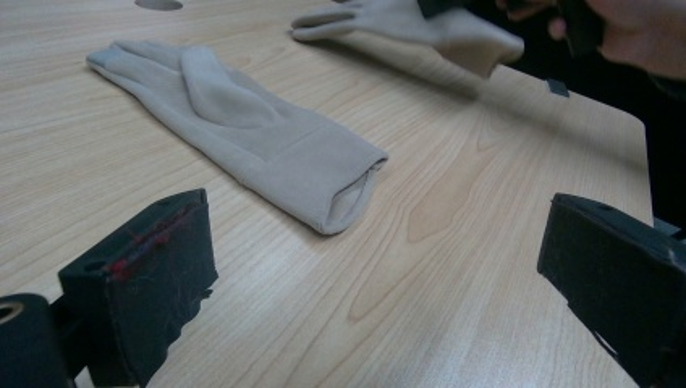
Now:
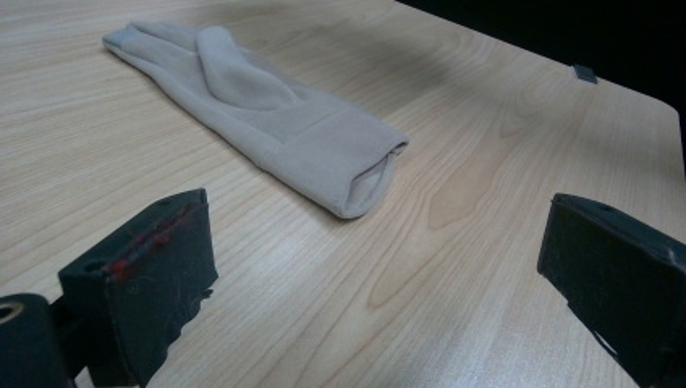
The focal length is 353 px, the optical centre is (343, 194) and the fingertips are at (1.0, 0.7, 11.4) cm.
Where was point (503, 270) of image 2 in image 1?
[479, 281]
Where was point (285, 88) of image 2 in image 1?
[268, 106]
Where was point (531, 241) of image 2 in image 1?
[505, 252]
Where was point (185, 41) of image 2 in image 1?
[169, 60]
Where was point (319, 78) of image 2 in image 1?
[301, 95]
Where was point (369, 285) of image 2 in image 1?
[350, 298]
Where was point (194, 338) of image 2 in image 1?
[179, 355]
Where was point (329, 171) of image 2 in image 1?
[311, 188]
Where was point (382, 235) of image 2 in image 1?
[362, 249]
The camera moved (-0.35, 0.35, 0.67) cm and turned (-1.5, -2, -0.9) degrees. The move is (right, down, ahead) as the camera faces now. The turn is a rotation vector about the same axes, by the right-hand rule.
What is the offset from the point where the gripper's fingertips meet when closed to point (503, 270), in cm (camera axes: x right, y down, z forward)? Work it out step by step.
Match in image 1: (479, 281)
Lens distortion: small, but the parallax is too slight for a reliable depth
Estimated depth ~ 17.0 cm
Right of the camera = (x - centre x) * depth / focal length = (503 - 343) * 17.0 / 353 = 7.7 cm
Down from the camera = (y - centre y) * depth / focal length = (270 - 194) * 17.0 / 353 = 3.7 cm
From the fingertips = (right, down, depth) - fingertips = (7.7, 3.7, 17.0) - (1.0, 0.7, 11.4) = (6.7, 3.0, 5.6) cm
If I closed now, would that point be between the fingertips? no
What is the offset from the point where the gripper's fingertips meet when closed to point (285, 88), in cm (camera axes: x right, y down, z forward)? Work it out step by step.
Match in image 1: (268, 106)
Lens distortion: small
Without the rotation = (268, 106) rotated by (1.5, 2, 0.9) degrees = (282, 96)
Shift in y = 96 - 88 = 8 px, too small to triangulate
Estimated depth ~ 24.7 cm
Right of the camera = (x - centre x) * depth / focal length = (285 - 343) * 24.7 / 353 = -4.1 cm
Down from the camera = (y - centre y) * depth / focal length = (88 - 194) * 24.7 / 353 = -7.4 cm
From the fingertips = (right, down, depth) - fingertips = (-4.1, -7.4, 24.7) - (1.0, 0.7, 11.4) = (-5.1, -8.1, 13.3) cm
If I closed now, would that point be between the fingertips? no
